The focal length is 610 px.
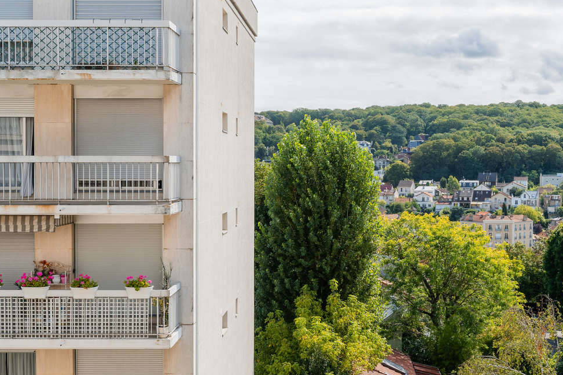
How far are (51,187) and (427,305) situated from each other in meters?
26.2

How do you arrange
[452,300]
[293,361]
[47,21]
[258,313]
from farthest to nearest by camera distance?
[452,300] > [258,313] > [293,361] > [47,21]

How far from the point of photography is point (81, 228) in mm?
11848

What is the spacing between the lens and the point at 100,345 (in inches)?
430

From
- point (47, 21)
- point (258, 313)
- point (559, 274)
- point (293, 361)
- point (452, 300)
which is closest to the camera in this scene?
point (47, 21)

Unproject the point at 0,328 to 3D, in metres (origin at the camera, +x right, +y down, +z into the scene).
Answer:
(-5.06, 2.55, 11.07)

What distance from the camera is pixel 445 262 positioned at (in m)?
32.9

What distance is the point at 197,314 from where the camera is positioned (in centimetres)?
1180

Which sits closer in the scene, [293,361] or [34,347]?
[34,347]

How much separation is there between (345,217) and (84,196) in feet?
51.9

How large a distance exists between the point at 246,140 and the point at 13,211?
900 cm

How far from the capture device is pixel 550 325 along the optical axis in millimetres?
20061

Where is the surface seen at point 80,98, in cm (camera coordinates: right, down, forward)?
(-381, -169, 1171)

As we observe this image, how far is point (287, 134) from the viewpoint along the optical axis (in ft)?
92.4

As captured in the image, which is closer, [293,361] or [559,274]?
[293,361]

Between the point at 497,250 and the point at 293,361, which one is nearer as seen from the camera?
the point at 293,361

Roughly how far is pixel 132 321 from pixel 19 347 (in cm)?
208

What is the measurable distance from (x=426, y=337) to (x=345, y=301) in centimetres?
965

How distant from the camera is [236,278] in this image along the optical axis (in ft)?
56.3

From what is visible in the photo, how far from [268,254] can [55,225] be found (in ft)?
56.3

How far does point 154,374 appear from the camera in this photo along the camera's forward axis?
11.8m

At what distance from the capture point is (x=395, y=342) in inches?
1329

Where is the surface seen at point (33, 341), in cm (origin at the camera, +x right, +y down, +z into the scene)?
(-441, 274, 1093)
